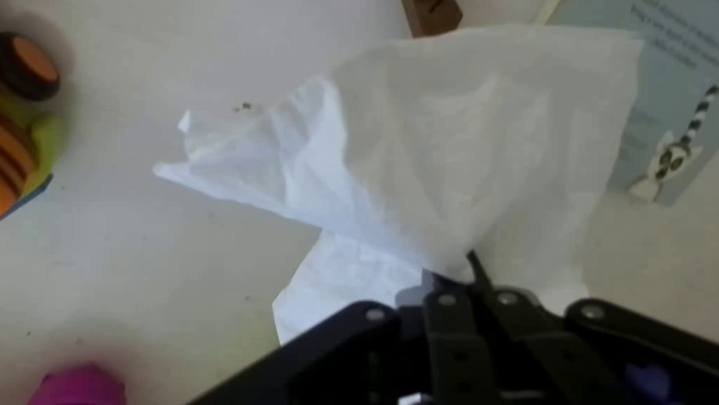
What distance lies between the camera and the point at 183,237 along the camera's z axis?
0.287 m

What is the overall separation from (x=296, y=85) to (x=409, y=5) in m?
0.065

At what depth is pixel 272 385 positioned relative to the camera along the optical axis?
0.095 meters

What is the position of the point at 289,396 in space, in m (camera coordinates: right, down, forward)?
(-0.013, 0.035, 0.093)

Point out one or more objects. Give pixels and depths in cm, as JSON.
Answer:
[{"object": "counter", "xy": [143, 249], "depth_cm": 28.5}, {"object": "napkin", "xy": [467, 143], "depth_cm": 14.6}]

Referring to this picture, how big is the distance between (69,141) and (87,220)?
4.5 centimetres

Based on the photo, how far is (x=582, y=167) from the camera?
0.511 feet

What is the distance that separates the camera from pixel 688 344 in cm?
10.8

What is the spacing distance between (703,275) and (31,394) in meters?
0.489

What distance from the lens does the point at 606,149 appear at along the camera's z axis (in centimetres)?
15.4

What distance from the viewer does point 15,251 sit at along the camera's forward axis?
26.9 centimetres

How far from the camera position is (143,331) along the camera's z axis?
0.315 m

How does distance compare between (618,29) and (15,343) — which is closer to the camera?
(618,29)

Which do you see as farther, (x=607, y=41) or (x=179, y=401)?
(x=179, y=401)

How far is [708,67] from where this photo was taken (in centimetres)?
30.1

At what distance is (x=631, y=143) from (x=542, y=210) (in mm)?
198

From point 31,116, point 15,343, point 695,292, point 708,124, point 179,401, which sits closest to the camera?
point 31,116

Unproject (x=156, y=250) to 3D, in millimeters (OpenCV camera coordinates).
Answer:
(-113, 27, 288)
